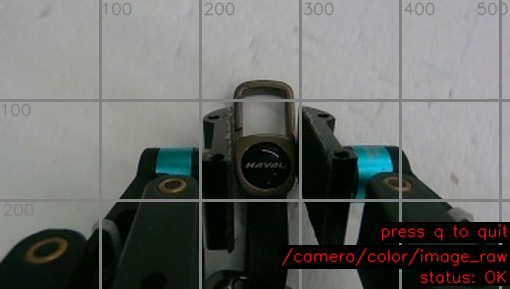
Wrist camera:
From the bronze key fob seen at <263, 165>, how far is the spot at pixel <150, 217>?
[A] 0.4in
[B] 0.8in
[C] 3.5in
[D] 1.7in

[D] 1.7in

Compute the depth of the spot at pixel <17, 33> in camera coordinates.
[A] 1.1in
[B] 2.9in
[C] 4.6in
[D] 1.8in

[C] 4.6in

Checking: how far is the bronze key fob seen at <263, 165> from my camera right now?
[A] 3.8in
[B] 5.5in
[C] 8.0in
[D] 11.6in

[A] 3.8in

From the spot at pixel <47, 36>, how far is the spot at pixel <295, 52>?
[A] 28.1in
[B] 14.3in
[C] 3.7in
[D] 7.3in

[C] 3.7in

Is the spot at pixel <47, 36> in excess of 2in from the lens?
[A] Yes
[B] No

[A] Yes

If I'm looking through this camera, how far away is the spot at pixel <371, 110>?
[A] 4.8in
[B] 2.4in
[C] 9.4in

[A] 4.8in

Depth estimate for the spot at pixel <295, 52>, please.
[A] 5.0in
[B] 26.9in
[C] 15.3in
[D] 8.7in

[A] 5.0in

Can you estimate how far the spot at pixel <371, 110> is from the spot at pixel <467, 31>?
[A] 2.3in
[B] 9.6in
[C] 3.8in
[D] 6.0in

[A] 2.3in

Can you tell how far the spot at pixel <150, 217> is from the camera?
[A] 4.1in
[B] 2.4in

[B] 2.4in

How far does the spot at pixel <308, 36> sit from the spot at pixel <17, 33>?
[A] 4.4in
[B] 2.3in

[A] 4.4in

